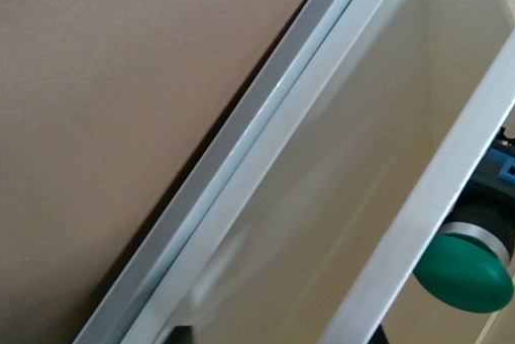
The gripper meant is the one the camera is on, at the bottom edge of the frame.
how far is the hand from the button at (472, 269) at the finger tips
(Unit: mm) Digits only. 84
